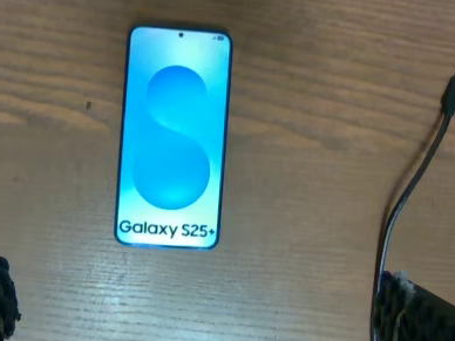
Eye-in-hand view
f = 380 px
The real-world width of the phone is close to 7.5 cm.
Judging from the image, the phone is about 15.6 cm long.
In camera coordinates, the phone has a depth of 27.2 cm.
